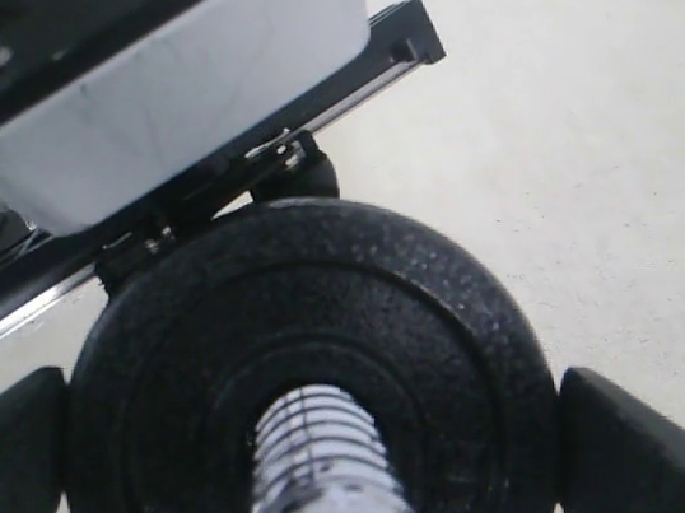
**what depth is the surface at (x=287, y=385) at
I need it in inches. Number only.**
3.9

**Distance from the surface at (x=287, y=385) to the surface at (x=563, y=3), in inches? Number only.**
26.2

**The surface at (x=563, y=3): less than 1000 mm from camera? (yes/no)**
yes

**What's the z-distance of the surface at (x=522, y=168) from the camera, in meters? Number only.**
0.459

